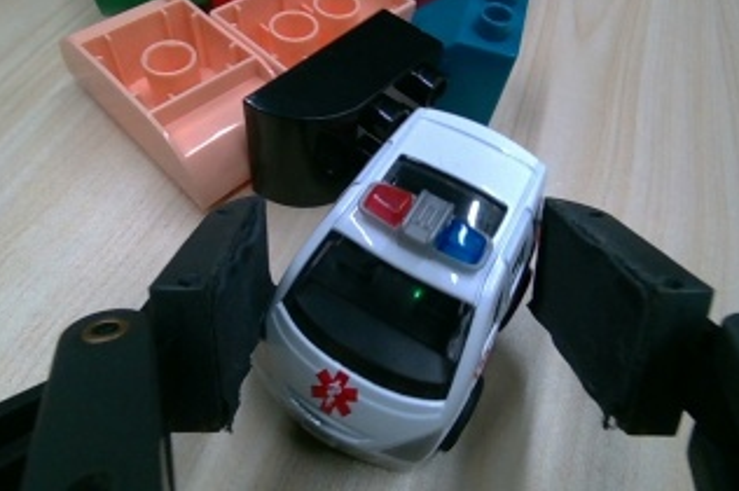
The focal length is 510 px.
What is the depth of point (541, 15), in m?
0.189
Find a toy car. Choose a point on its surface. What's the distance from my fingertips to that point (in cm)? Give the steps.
Where the fingertips would meet: at (402, 244), depth ≈ 11.4 cm
Toy car: at (403, 286), depth ≈ 8.7 cm
Forward = object depth - fingertip depth = 8.7 - 11.4 = -2.7 cm
Right of the fingertips ≈ -0.2 cm
Down from the fingertips ≈ 0.6 cm
Total distance = √(forward² + right² + down²) = √((-2.7)² + (-0.2)² + 0.6²) = 2.8 cm
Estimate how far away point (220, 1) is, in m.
0.152
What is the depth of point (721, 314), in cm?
12.5
